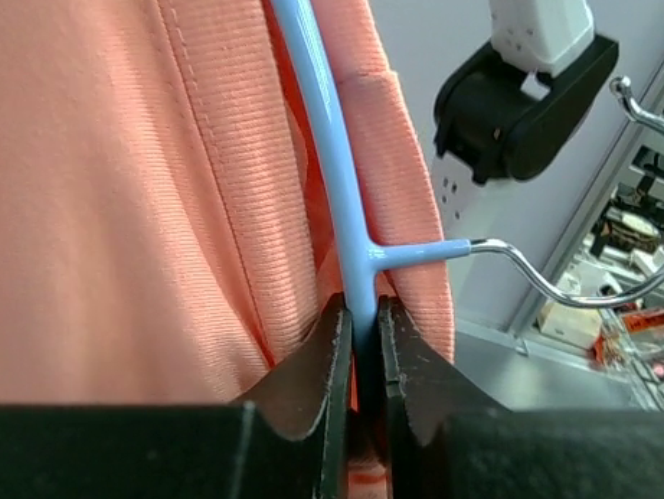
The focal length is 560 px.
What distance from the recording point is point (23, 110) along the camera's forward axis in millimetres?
121

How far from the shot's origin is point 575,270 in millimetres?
1011

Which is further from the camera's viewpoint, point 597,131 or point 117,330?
point 597,131

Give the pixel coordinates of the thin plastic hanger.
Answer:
(314, 77)

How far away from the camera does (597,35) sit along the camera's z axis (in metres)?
0.409

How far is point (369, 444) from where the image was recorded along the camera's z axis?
0.415ft

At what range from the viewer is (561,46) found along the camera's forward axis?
0.394 meters

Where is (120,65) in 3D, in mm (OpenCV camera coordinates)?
(-43, -37, 116)

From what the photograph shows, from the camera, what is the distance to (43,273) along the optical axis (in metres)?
0.138

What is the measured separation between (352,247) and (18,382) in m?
0.095

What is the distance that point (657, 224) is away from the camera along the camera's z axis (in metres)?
1.313

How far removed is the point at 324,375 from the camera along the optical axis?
0.093 m

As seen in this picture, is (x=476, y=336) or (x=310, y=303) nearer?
(x=310, y=303)

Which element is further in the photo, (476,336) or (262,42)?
(476,336)

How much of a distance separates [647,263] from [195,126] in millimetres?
1507

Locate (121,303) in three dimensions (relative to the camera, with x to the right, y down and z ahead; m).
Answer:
(-0.050, 0.013, 0.138)

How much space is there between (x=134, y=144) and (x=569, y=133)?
40.0cm

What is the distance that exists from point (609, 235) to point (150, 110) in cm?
147.5
